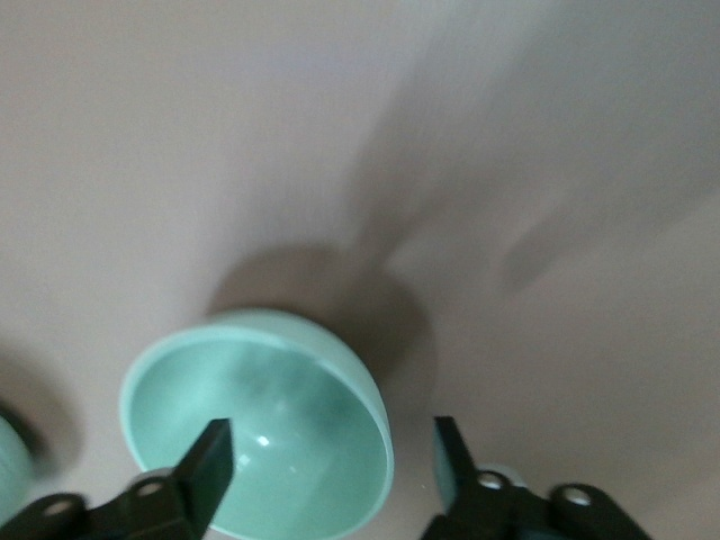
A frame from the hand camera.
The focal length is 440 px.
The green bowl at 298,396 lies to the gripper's left.
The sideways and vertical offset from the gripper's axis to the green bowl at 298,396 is 2.6 centimetres left and 2.3 centimetres down.
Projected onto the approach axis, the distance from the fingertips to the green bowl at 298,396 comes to 8.8 centimetres.
